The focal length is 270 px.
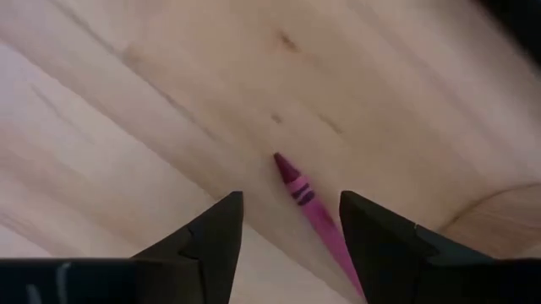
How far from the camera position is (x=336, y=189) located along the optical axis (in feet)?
0.394

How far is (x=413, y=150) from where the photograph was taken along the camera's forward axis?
122 mm

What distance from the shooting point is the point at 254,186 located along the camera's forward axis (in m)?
0.116

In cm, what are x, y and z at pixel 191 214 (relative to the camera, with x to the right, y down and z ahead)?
(-3.2, 2.5, 11.5)

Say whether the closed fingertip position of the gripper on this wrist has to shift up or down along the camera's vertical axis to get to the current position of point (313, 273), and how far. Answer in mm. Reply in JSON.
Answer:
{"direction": "down", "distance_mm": 35}

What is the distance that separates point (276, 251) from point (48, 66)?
0.116 m

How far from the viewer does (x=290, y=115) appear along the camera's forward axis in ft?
0.375

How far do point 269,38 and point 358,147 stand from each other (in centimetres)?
5.9

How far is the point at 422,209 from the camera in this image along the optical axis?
12.6 cm

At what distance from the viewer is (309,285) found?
0.124 meters

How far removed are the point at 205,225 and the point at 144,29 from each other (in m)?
0.080

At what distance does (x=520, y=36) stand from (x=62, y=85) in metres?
0.189

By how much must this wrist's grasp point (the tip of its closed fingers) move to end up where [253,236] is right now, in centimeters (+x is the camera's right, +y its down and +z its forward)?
(-1.8, 1.7, 0.9)

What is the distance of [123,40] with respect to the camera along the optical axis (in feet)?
0.342

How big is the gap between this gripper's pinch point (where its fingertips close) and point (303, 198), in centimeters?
1.0

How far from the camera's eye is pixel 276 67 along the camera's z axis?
11.2 cm

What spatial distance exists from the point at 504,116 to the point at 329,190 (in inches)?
3.48

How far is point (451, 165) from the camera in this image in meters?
0.125

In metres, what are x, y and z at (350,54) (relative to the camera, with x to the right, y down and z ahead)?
(0.034, -0.041, 0.114)

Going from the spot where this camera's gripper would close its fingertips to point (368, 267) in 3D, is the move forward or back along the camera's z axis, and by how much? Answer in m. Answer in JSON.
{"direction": "back", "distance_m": 0.025}

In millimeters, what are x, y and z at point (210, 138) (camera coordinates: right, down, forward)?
(-24, -6, 112)

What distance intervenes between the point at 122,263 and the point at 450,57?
14.1 cm
